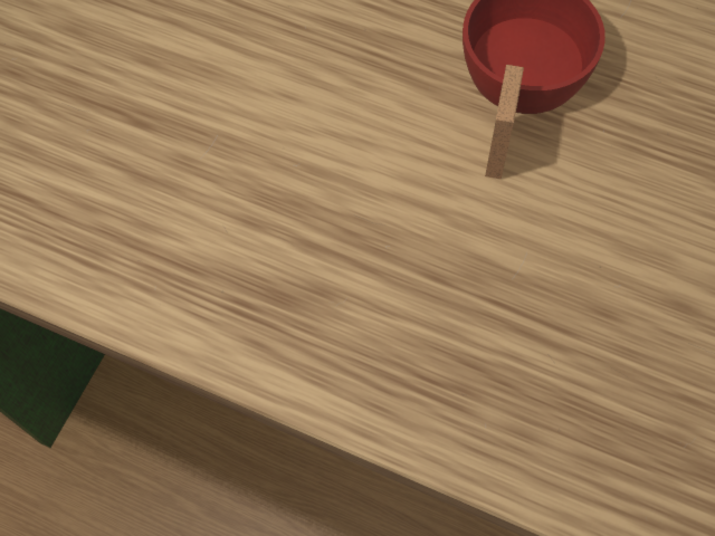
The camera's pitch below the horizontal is 65 degrees.
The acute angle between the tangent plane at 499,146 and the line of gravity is 0 degrees.
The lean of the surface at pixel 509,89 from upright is 90 degrees.
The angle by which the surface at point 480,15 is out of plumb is 9 degrees.
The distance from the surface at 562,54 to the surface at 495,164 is 5.5 inches.
